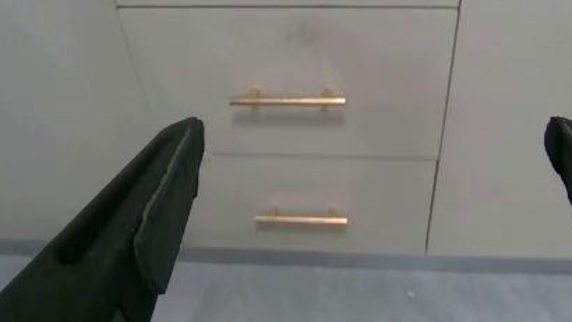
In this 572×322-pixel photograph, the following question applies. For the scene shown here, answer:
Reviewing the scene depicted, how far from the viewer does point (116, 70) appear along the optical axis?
2.081 ft

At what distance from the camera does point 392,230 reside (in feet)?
2.506

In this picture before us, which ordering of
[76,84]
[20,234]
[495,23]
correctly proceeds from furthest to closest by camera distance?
[20,234], [76,84], [495,23]

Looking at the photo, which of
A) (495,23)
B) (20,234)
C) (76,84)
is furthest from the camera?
(20,234)

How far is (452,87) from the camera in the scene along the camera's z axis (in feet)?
1.845

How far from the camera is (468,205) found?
699mm

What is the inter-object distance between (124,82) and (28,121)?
193mm

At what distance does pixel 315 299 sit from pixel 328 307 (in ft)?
0.095

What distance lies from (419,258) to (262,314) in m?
0.308

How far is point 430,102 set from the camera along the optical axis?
22.95 inches

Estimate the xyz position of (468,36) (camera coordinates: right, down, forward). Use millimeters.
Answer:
(218, -149, 514)

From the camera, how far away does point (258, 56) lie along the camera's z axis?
1.903 ft

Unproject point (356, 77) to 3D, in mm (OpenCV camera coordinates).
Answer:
(92, -108, 576)

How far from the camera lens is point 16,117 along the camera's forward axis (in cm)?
73.2

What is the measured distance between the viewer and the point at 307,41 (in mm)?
554

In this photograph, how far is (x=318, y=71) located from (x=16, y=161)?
54.2cm

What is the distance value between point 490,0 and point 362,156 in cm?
27.9

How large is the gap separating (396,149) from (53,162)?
0.553m

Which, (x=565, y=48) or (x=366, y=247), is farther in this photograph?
(x=366, y=247)

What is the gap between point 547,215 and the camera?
693 mm

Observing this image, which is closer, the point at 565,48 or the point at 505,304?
the point at 565,48

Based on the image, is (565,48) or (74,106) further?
(74,106)

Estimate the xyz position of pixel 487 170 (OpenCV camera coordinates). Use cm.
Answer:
(30.1, 1.6, 64.5)
